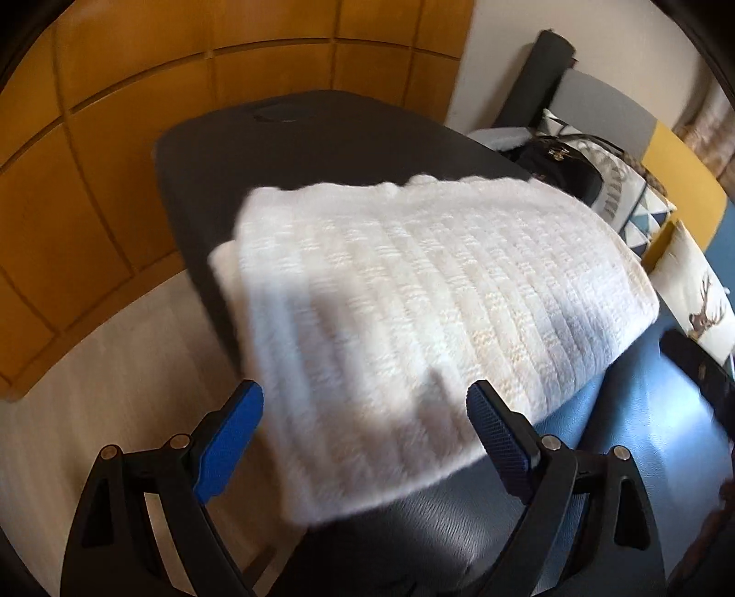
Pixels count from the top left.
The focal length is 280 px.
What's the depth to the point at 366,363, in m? approx. 0.149 meters
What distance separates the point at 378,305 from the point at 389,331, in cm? approx. 1.9 centimeters
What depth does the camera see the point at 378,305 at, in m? approx. 0.171 meters
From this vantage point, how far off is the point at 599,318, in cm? approx. 18.3 centimeters
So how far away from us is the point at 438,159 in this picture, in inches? approx. 14.6 inches
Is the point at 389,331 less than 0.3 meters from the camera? yes
